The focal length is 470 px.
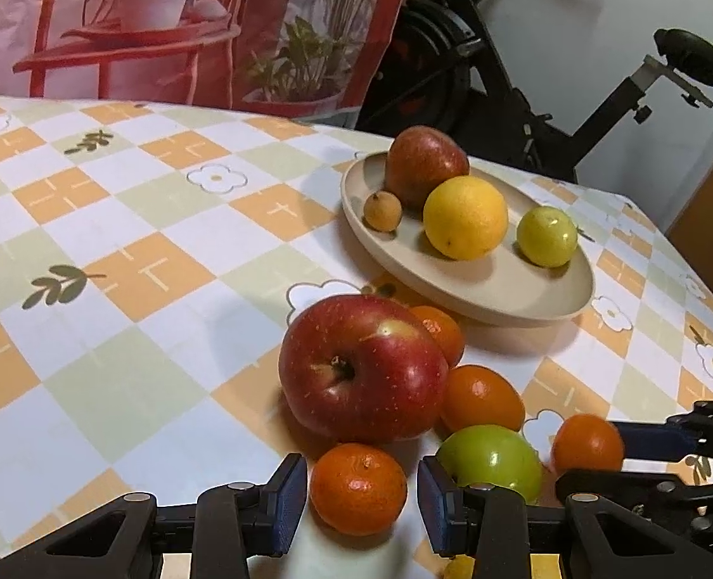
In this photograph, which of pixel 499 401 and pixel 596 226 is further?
pixel 596 226

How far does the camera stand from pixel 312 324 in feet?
0.59

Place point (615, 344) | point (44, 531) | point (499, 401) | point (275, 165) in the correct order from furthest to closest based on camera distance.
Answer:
point (275, 165) > point (615, 344) > point (499, 401) > point (44, 531)

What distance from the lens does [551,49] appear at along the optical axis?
49.94 inches

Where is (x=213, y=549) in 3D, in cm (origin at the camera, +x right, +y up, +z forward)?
(-2.5, -4.5, 7.1)

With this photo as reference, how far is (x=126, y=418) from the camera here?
7.02 inches

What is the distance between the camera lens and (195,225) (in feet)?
0.93

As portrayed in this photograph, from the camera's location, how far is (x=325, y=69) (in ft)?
3.66

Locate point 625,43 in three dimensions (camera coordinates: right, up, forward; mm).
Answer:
(787, 768, 1112)

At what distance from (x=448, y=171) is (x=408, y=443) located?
20.2 centimetres

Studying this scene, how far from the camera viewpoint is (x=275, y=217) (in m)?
0.31

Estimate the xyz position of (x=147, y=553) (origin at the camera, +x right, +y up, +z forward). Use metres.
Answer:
(-0.041, -0.049, 0.075)

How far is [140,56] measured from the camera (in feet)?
2.33

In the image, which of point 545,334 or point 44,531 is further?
point 545,334

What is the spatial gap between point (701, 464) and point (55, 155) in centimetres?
52.9

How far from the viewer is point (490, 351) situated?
27.2 centimetres

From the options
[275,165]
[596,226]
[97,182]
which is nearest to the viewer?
[97,182]

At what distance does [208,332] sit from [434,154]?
0.654ft

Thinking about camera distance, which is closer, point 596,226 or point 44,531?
point 44,531

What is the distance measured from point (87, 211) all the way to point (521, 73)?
4.771ft

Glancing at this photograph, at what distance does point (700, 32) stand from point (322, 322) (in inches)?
58.41

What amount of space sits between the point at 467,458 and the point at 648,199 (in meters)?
1.46

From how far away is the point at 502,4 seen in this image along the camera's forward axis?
1.30 m
